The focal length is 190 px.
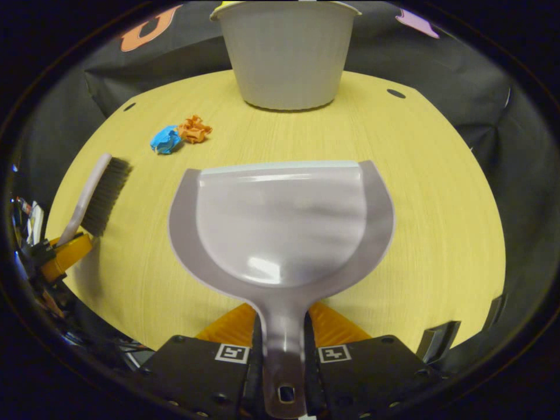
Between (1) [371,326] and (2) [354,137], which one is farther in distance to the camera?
(2) [354,137]

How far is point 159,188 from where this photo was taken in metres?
0.238

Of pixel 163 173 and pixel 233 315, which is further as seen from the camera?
pixel 163 173

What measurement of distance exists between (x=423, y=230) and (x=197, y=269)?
24.3cm

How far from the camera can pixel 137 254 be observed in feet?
0.630

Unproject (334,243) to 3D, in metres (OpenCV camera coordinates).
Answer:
(0.049, 0.033, 0.164)

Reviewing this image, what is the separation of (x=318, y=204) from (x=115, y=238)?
0.288 m

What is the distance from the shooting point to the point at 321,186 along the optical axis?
19.1cm

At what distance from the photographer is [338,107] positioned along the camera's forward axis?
30.0 centimetres

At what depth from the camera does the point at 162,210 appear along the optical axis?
0.219 m

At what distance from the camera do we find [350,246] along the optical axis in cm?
16.1

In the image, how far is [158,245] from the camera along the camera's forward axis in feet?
0.645

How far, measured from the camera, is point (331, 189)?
0.619ft

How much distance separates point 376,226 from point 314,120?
8.73 inches

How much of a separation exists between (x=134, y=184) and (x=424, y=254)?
0.424 m

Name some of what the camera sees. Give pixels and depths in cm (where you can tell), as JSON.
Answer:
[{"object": "grey garbage bin", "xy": [286, 55]}, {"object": "broom", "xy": [97, 195]}, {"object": "matching dustpan", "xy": [283, 227], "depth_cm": 17.6}]

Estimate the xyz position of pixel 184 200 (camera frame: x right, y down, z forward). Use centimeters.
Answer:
(-9.6, -1.2, 17.7)

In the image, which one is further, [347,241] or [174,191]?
[174,191]
